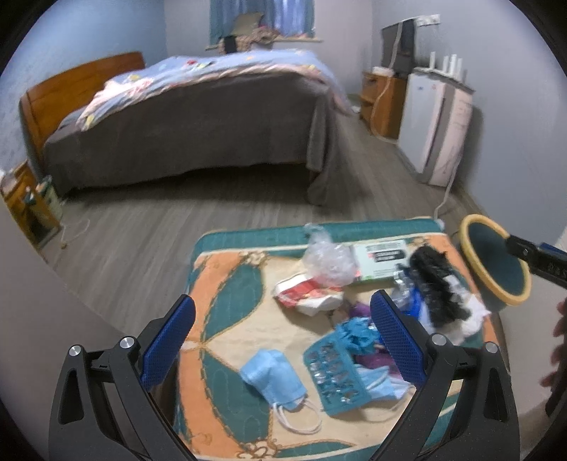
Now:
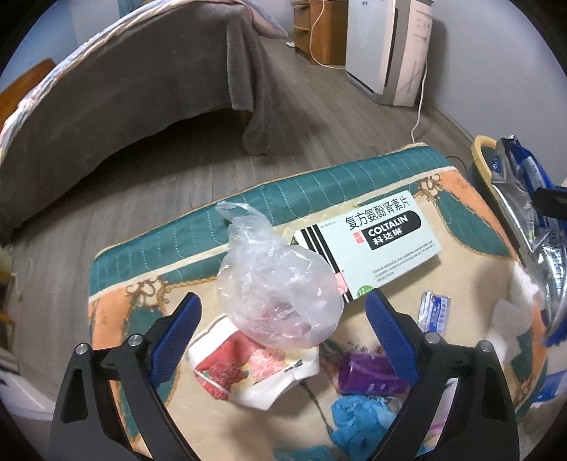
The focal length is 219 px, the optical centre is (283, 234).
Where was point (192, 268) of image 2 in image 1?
[285, 252]
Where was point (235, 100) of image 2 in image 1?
[310, 161]
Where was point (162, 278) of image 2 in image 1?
[266, 252]
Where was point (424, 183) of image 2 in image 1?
[417, 239]
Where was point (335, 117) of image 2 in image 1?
[379, 187]
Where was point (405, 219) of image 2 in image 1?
[397, 252]
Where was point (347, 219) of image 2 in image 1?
[367, 246]
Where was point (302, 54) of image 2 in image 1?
[364, 123]
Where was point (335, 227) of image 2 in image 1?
[360, 248]
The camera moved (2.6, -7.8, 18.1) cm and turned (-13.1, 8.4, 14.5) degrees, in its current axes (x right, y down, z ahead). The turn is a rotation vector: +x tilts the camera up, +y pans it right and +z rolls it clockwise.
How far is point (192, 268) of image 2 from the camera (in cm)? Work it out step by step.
Match in image 1: (285, 252)
Lens distortion: too large to triangulate
Depth by eye: about 18.0 cm
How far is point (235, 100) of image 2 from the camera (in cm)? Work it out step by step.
Match in image 1: (310, 161)
Lens distortion: too large to triangulate
Depth by eye: about 44.8 cm
